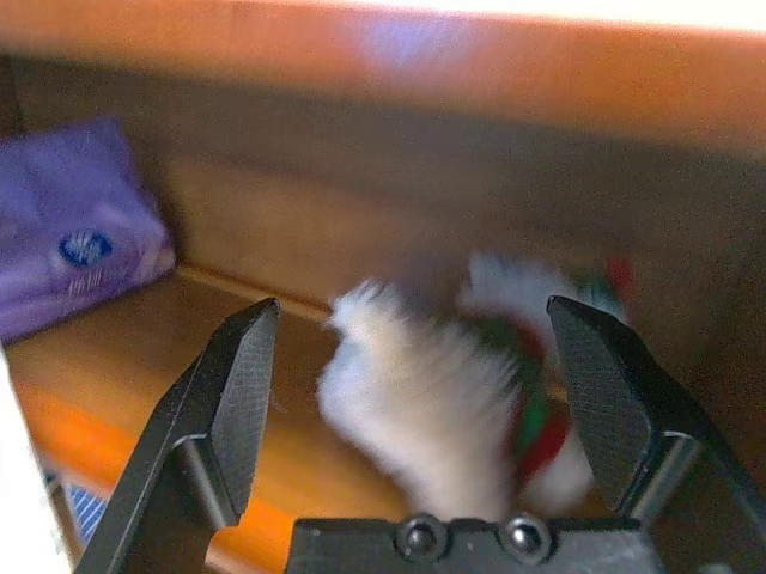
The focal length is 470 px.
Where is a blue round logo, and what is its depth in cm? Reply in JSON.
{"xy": [73, 257], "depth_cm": 27.7}
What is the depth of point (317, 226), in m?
0.290
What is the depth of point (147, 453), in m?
0.067
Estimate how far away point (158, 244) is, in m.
0.324
